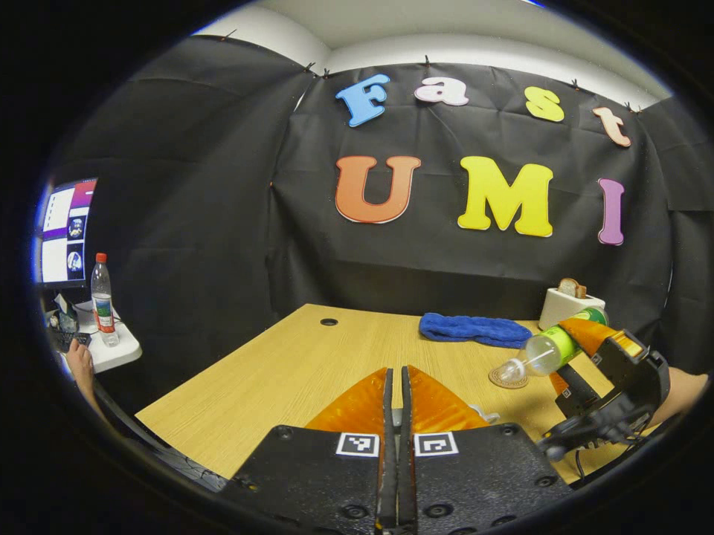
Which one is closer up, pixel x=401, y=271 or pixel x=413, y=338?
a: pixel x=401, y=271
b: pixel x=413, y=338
b: pixel x=413, y=338
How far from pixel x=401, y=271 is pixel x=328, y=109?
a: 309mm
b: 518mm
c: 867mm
c: 867mm
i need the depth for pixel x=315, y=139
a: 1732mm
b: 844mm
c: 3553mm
b: 844mm
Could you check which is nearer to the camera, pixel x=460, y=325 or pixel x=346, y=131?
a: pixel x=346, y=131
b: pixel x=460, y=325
b: pixel x=460, y=325
